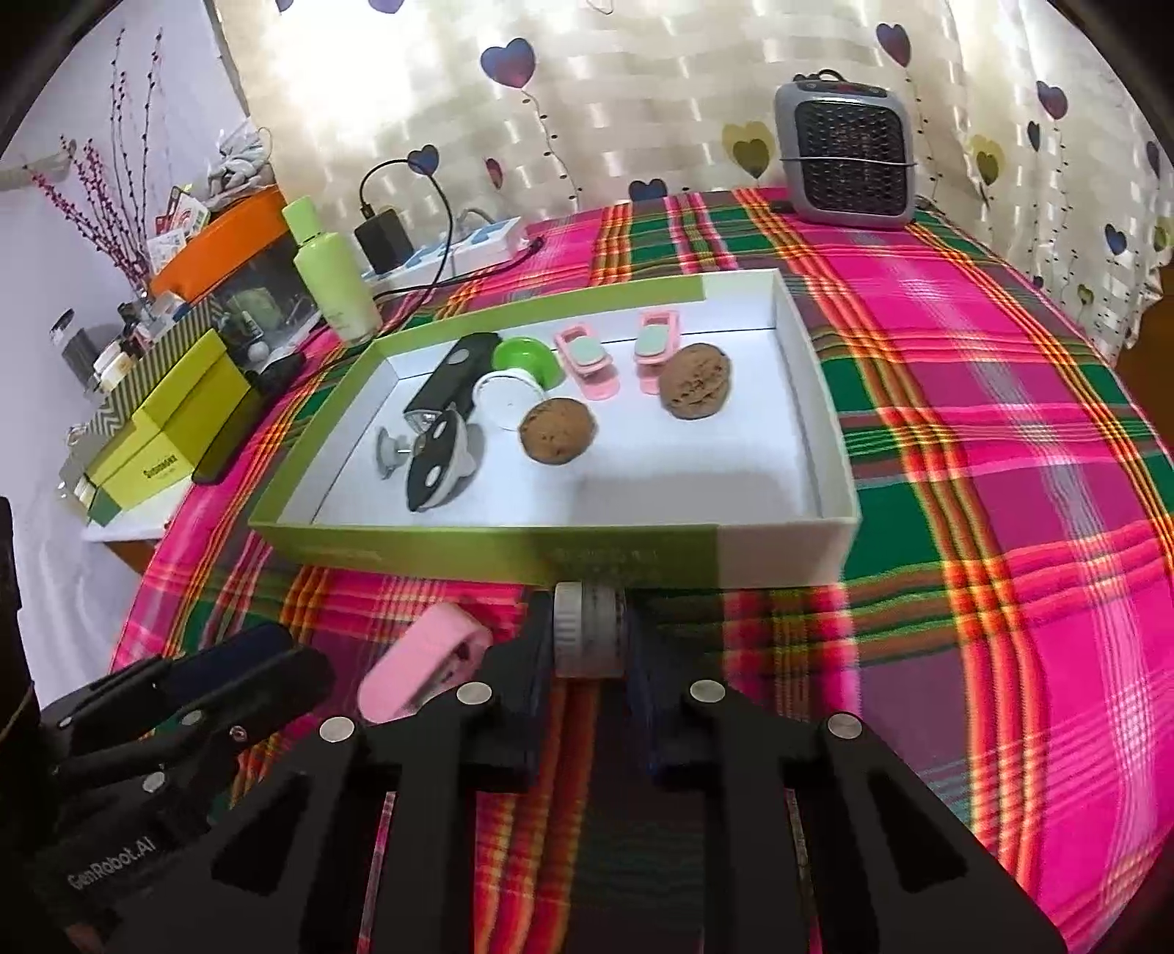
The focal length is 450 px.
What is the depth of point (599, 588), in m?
0.116
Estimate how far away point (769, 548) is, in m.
0.110
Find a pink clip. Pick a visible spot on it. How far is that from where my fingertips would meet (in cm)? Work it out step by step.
Where the fingertips would meet: at (587, 617), depth ≈ 12.9 cm
Pink clip: at (585, 359), depth ≈ 19.4 cm
Ahead = object depth − fingertip depth = 19.4 − 12.9 = 6.5 cm
Right of the fingertips ≈ -0.1 cm
Down from the fingertips ≈ -9.5 cm
Straight-line distance = √(ahead² + right² + down²) = √(6.5² + (-0.1)² + (-9.5)²) = 11.5 cm
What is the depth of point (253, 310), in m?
0.457
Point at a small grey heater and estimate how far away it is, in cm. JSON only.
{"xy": [858, 150], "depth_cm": 22.5}
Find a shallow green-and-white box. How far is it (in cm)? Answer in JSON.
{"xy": [743, 494], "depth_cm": 15.2}
